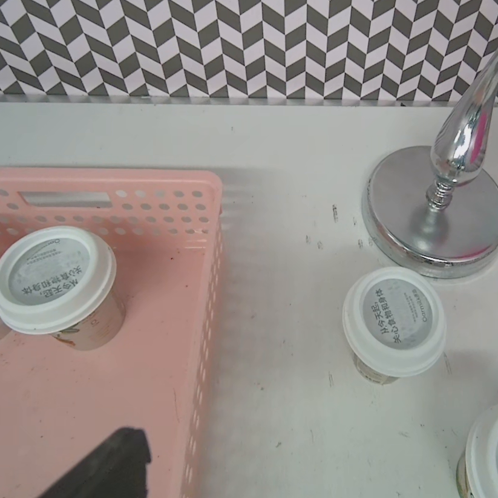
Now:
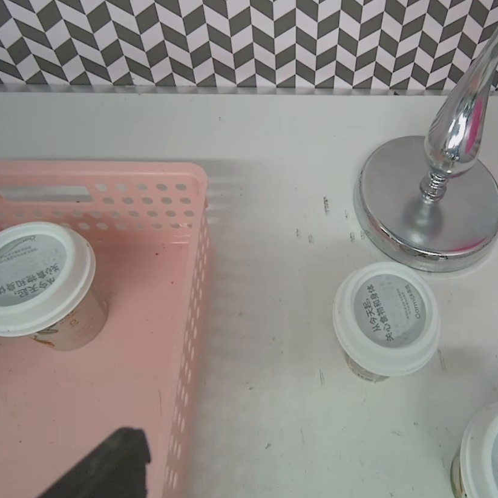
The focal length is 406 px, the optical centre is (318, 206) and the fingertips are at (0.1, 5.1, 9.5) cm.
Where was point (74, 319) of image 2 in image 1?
[95, 319]
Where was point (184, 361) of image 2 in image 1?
[200, 361]
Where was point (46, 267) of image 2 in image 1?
[70, 269]
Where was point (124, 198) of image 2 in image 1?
[143, 204]
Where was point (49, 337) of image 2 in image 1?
[70, 337]
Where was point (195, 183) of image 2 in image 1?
[211, 190]
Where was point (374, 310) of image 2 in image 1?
[382, 313]
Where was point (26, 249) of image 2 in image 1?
[51, 252]
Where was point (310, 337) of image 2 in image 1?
[319, 341]
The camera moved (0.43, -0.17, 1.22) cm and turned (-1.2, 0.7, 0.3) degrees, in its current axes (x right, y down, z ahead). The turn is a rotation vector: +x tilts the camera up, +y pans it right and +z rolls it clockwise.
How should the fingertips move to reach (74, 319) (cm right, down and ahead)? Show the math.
Same point in image 1: (95, 319)
Lens distortion: small
With the camera's turn undone = (95, 319) rotated by (1.2, -0.7, -0.3) degrees = (90, 312)
Disparity in x = 90 - 74 = 16 px
Pixels from centre = 90 - 318 = -228 px
Depth = (focal length * move right - pixels from centre * move ahead) / disparity = (406 * 0.43 - (-228) * 1.22) / 16 = (174.58 - (-278.16)) / 16 = 452.74 / 16 = 28.3 cm
Right of the camera: about -17.2 cm
Down from the camera: about 7.4 cm
From the fingertips = (right, down, depth) - fingertips = (-17.2, 7.4, 28.3) - (0.1, 5.1, 9.5) = (-17.3, 2.3, 18.8) cm
Is that point where the fingertips would close? no
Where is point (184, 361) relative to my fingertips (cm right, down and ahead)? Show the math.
Same point in image 1: (200, 361)
Lens distortion: small
With the camera's turn undone = (200, 361) rotated by (1.2, -0.7, -0.3) degrees = (196, 352)
Disparity in x = 196 - 184 = 12 px
Pixels from centre = 196 - 318 = -122 px
Depth = (focal length * move right - pixels from centre * move ahead) / disparity = (406 * 0.43 - (-122) * 1.22) / 12 = (174.58 - (-148.84)) / 12 = 323.42 / 12 = 27.0 cm
Right of the camera: about -9.0 cm
Down from the camera: about 9.7 cm
From the fingertips = (right, down, depth) - fingertips = (-9.0, 9.7, 27.0) - (0.1, 5.1, 9.5) = (-9.1, 4.6, 17.5) cm
Is that point where the fingertips would close? no
